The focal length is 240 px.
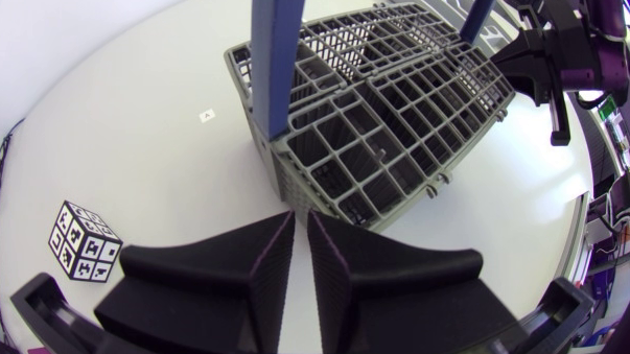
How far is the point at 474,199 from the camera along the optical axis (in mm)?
243

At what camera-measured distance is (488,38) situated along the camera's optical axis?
328 millimetres

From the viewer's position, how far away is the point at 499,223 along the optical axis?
9.17 inches

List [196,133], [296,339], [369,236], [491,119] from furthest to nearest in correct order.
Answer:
[196,133], [296,339], [491,119], [369,236]

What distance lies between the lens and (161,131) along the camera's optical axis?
0.790ft

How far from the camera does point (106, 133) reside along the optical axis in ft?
0.760

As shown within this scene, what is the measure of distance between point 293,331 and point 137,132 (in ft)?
0.953

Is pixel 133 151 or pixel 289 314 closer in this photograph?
pixel 289 314

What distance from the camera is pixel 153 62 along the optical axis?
0.929ft

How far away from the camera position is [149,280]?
0.124 ft

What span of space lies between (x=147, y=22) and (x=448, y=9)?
649mm

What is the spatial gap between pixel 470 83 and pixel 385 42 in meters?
0.078

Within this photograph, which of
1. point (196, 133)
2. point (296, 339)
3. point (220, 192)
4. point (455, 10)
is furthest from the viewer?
point (455, 10)

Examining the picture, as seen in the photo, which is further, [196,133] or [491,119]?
[196,133]

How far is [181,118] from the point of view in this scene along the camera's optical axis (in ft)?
0.818

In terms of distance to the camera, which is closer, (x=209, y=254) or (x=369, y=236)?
(x=209, y=254)

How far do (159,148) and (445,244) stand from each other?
339 millimetres

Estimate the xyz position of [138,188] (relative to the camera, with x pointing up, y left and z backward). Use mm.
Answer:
(-18, 197, -213)

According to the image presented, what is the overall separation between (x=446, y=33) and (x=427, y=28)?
0.065ft

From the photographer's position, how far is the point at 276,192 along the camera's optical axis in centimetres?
21.4

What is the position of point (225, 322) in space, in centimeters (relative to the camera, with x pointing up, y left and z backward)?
(-2.6, 1.5, -3.3)

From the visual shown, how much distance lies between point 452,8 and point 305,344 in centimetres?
60.2

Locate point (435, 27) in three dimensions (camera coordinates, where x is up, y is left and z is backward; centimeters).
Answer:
(13.6, -11.6, -16.8)
